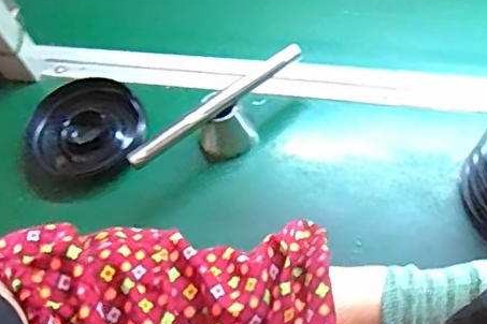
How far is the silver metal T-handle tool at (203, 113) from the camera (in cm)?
61.5
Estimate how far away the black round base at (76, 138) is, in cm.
63.6
